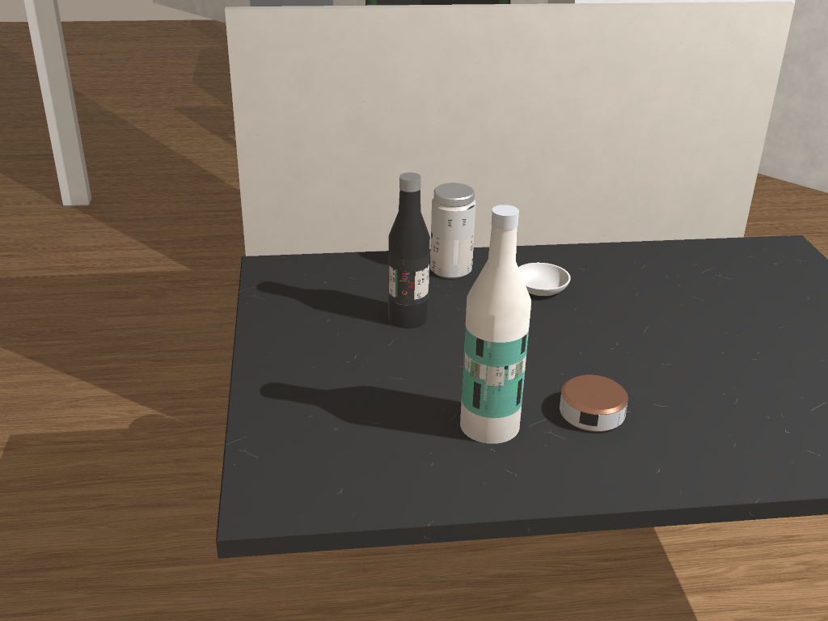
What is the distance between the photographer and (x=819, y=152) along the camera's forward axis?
337.8cm

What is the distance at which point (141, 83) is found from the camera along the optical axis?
14.393 ft

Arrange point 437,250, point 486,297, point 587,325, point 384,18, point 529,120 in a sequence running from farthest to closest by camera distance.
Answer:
point 529,120
point 384,18
point 437,250
point 587,325
point 486,297

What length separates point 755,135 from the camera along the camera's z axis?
5.998 feet

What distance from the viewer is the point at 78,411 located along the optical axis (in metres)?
2.21

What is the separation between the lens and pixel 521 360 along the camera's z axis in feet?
3.66

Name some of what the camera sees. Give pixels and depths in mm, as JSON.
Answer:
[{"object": "bowl", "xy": [544, 278], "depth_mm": 1522}, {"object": "jar", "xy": [452, 230], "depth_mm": 1476}]

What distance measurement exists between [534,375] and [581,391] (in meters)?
0.10

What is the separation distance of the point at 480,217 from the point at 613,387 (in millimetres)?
711

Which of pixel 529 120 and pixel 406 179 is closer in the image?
pixel 406 179

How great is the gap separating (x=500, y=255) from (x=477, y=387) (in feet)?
0.57

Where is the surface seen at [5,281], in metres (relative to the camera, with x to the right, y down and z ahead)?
(-1.202, -0.084, 2.744)

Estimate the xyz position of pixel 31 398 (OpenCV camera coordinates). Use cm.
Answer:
(-92.6, 21.2, 225.6)

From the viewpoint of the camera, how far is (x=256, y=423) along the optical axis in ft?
3.91

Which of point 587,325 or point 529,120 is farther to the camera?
point 529,120

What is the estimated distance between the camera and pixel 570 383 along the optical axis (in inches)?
47.91

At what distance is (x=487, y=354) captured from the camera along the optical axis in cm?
109.8

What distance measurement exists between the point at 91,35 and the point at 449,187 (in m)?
4.26
